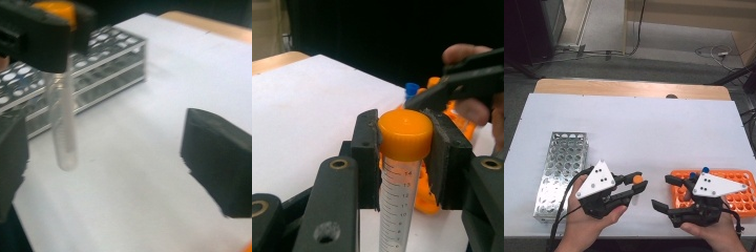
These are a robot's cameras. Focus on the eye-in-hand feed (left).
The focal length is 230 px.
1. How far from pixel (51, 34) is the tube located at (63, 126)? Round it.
5cm.
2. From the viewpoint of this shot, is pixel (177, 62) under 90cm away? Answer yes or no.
Yes.
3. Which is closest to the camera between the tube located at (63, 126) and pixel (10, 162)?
Pixel (10, 162).
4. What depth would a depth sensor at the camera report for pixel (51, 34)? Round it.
9cm.
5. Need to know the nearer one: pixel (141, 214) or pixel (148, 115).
Pixel (141, 214).
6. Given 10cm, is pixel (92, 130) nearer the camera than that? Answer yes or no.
No.
